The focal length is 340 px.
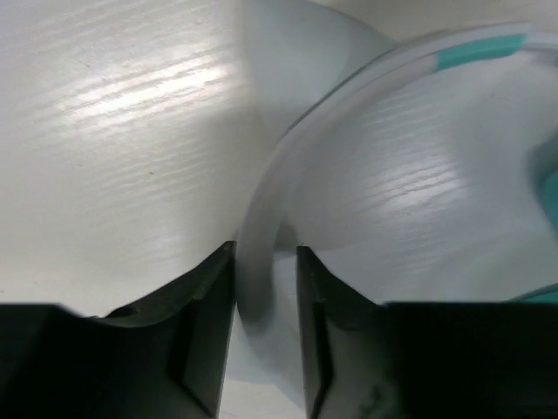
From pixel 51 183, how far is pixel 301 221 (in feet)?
0.34

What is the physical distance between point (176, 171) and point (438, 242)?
12.2 cm

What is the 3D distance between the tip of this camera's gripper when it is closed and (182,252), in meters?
0.04

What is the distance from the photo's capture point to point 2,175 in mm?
136

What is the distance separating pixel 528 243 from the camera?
0.16m

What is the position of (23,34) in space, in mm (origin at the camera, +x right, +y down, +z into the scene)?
(-88, -61, 117)

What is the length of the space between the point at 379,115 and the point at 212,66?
0.218 feet

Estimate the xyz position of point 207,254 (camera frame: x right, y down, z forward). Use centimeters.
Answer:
(-2.7, 1.6, 12.9)

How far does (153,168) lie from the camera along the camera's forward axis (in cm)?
13.8

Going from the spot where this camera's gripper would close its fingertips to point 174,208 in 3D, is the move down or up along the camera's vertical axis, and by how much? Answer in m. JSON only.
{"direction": "up", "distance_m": 0.019}

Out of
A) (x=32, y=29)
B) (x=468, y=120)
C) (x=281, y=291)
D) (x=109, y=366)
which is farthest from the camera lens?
(x=281, y=291)

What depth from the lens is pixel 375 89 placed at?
0.12 m

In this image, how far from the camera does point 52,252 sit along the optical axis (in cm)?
15.0

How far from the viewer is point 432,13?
0.397 feet

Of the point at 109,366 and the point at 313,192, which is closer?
the point at 109,366

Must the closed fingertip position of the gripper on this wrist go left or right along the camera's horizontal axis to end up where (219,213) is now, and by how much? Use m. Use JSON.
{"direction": "left", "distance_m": 0.020}

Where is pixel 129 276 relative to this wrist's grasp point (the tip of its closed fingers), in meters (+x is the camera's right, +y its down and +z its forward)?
(-0.063, 0.013, 0.008)

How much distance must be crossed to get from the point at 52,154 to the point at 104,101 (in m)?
0.03

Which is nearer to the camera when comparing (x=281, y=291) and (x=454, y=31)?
(x=454, y=31)

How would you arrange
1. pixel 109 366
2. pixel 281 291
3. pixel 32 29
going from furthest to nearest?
1. pixel 281 291
2. pixel 32 29
3. pixel 109 366

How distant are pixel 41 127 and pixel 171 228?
62 mm

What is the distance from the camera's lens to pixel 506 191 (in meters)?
0.15

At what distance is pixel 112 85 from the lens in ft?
0.41

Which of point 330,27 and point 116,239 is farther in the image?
point 116,239

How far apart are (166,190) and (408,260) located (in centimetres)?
11.5

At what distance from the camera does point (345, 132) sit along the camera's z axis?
0.14 metres

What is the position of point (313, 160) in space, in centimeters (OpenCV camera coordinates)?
(1.4, -2.1, 13.6)
